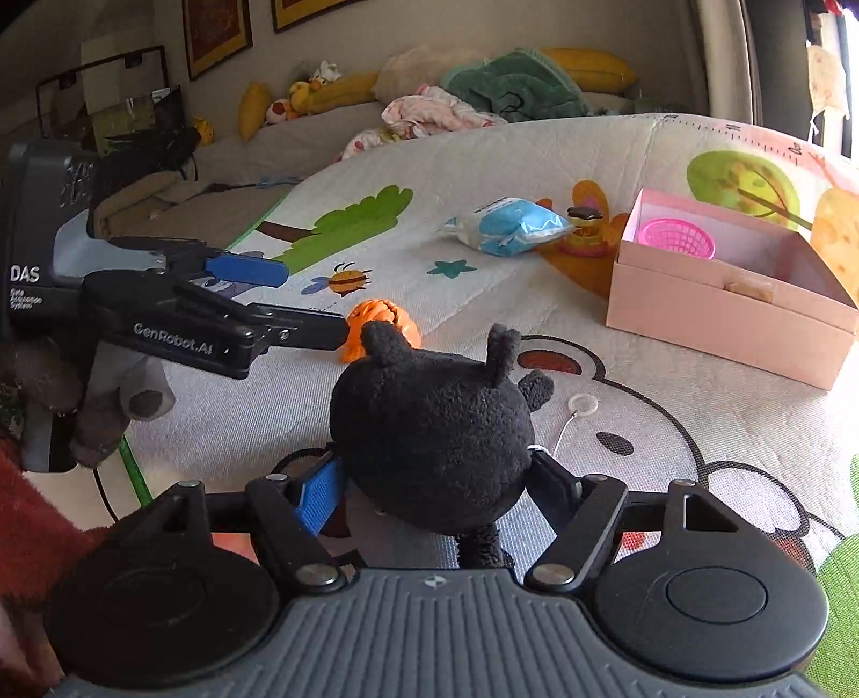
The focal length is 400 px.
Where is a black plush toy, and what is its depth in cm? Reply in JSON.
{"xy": [430, 432], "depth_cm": 11.2}
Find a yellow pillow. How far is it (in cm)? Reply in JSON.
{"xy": [597, 71], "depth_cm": 81.5}
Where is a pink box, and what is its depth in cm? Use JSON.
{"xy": [765, 304], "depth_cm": 19.7}
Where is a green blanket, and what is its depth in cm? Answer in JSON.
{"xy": [523, 86], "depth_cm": 85.5}
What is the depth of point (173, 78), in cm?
175.9
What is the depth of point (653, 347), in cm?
25.5
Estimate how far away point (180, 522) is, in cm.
7.0
